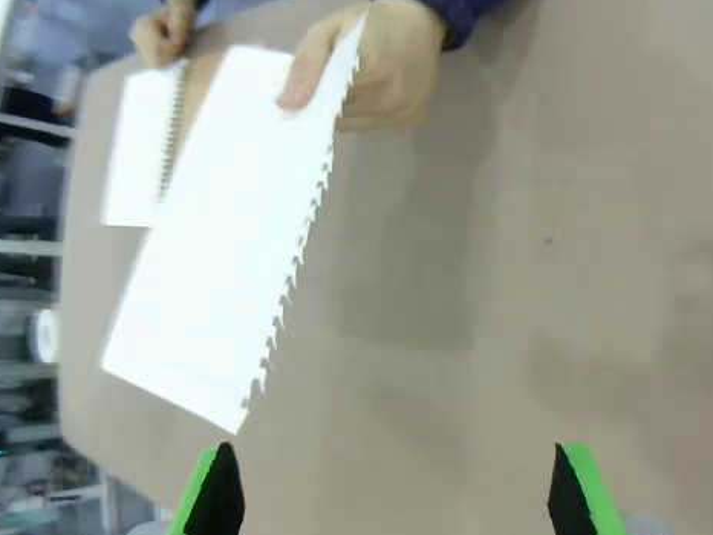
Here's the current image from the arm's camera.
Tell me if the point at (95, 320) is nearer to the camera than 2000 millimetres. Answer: yes
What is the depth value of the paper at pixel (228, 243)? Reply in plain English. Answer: Maybe 281 millimetres.
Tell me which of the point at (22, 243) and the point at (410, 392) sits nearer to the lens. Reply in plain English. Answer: That's the point at (410, 392).
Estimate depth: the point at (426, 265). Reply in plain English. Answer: Around 424 millimetres.
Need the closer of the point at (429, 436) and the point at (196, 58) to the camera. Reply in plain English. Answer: That's the point at (429, 436).
